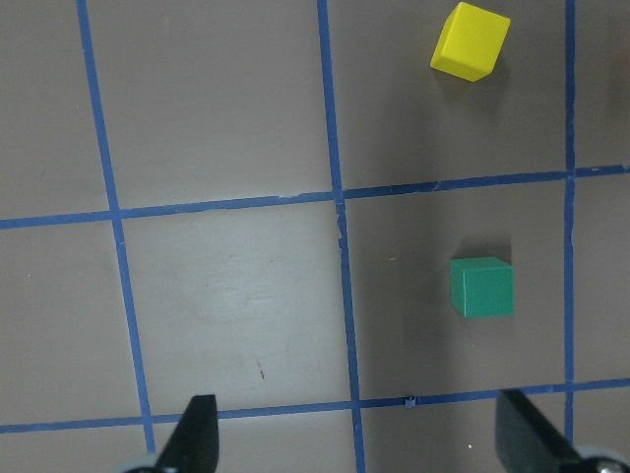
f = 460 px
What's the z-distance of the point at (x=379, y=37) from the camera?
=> Around 45.7 centimeters.
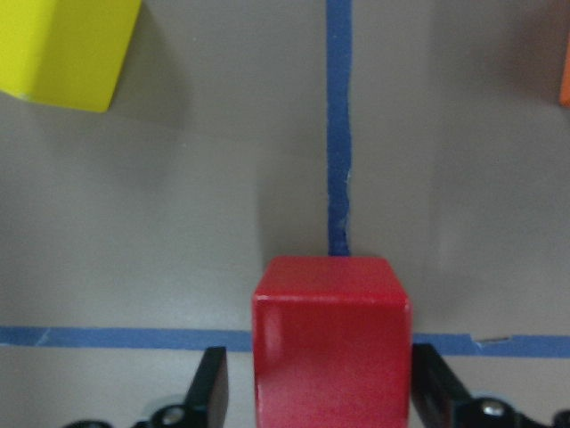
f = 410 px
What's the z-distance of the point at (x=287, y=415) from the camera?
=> Around 13.4 centimeters.
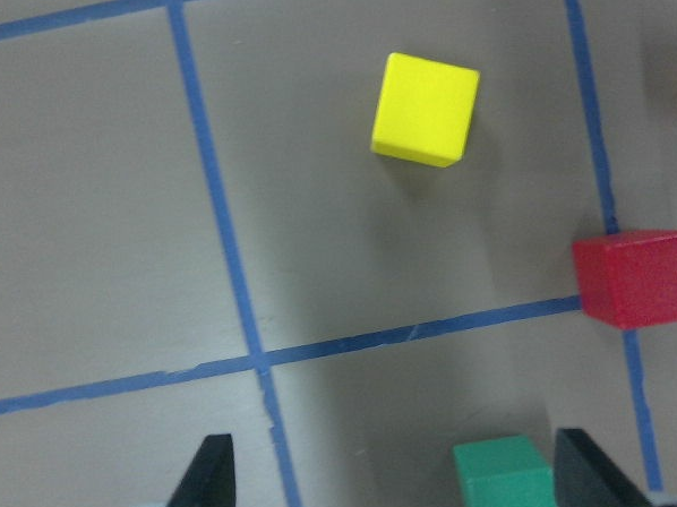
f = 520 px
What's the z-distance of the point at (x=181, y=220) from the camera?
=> Around 34.3 centimeters.
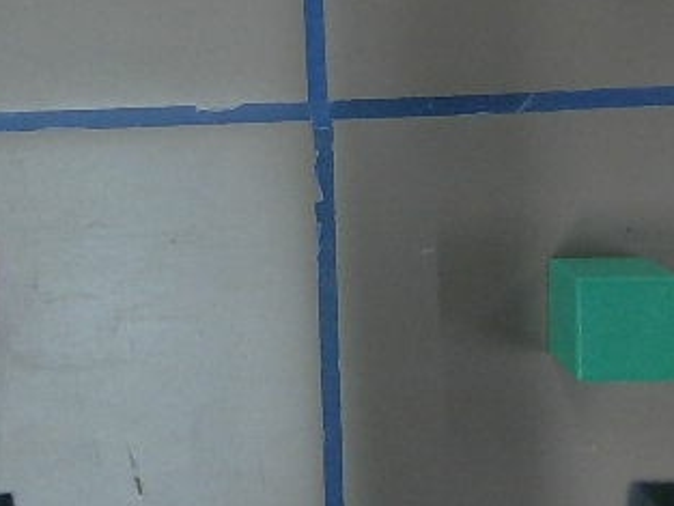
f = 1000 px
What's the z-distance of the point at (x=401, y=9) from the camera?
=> Around 49.8 centimeters.
